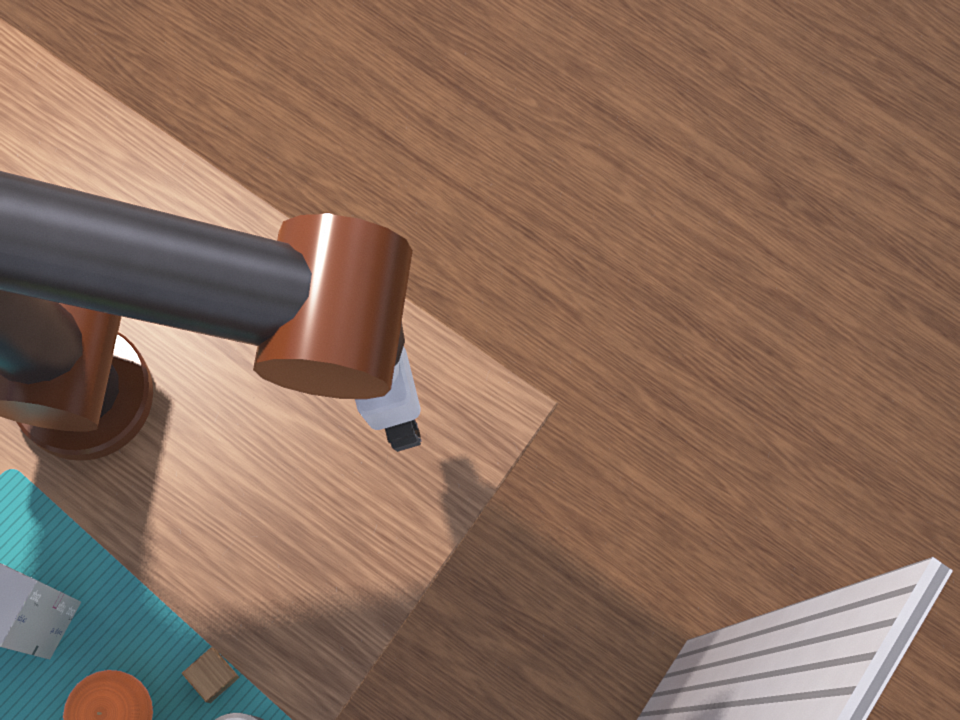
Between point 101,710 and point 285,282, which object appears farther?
point 101,710

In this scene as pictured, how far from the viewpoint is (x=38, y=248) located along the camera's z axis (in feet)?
2.98

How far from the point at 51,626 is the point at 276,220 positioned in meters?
0.47

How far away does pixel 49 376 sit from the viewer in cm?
118.2

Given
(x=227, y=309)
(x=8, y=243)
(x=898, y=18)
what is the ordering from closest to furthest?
(x=8, y=243), (x=227, y=309), (x=898, y=18)

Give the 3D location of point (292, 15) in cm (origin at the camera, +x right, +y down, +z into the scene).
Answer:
(-32.1, -59.0, 232.0)

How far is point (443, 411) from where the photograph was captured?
1403 millimetres

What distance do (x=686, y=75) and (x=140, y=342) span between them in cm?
127.2

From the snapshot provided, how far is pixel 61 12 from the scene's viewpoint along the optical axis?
90.15 inches

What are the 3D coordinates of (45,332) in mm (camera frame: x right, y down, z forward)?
(-363, -23, 1131)

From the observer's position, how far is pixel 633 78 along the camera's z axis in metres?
2.33

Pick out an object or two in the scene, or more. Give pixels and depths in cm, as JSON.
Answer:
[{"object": "cube", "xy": [210, 675], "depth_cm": 127.8}]

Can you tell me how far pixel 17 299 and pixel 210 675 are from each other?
16.47 inches

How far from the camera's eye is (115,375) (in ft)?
4.38

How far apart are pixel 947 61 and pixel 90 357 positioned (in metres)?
1.74

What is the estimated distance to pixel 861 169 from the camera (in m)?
2.32

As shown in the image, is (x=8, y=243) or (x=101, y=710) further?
(x=101, y=710)

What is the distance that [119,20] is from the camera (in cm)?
229.3
